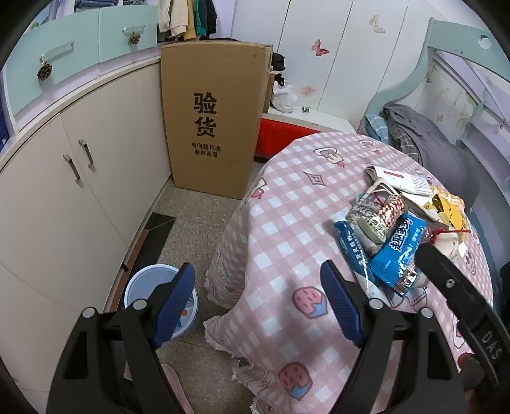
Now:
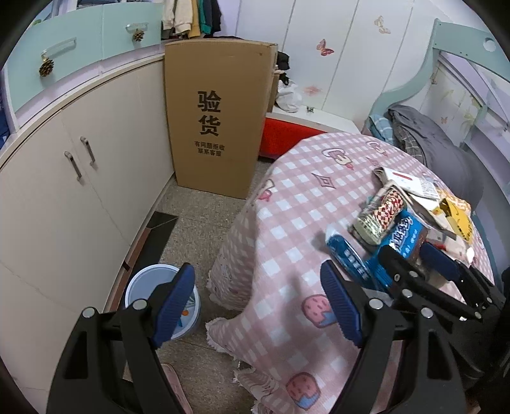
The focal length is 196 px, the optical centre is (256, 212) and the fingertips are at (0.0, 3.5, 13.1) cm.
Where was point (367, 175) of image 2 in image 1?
[358, 173]
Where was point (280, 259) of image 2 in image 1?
[272, 253]
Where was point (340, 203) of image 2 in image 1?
[331, 200]
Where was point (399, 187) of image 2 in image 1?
[389, 185]
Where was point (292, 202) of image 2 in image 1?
[283, 199]
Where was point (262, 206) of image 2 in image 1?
[254, 203]
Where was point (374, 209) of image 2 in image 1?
[363, 206]
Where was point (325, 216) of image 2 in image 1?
[316, 212]
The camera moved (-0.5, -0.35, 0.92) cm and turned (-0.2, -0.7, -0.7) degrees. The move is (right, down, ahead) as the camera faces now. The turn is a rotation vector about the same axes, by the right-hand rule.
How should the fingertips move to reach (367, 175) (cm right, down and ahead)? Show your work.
In image 1: (358, 173)
Lens distortion: too large to triangulate
Estimated depth ≈ 25.8 cm
Right of the camera ≈ 16.6 cm
Down from the camera ≈ -5.6 cm
Offset = (right, down, depth) - fingertips = (16.6, -5.6, 25.8) - (0.0, 3.5, 13.1) = (16.6, -9.1, 12.7) cm
Between the fingers? no
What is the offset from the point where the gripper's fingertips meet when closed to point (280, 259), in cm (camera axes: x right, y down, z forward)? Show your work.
In image 1: (272, 253)
Lens distortion: small
Without the rotation = (272, 253) rotated by (0.2, 0.7, 0.7) degrees = (274, 253)
Shift in x = 274 - 280 = -6 px, too small to triangulate
Estimated depth ≈ 15.5 cm
Right of the camera = (x - centre x) · depth / focal length = (280 - 256) · 15.5 / 196 = 1.9 cm
Down from the camera = (y - centre y) · depth / focal length = (259 - 212) · 15.5 / 196 = 3.7 cm
Offset = (right, down, depth) - fingertips = (1.9, 3.7, 15.5) - (0.0, 3.5, 13.1) = (1.9, 0.2, 2.4) cm
Between the fingers? no
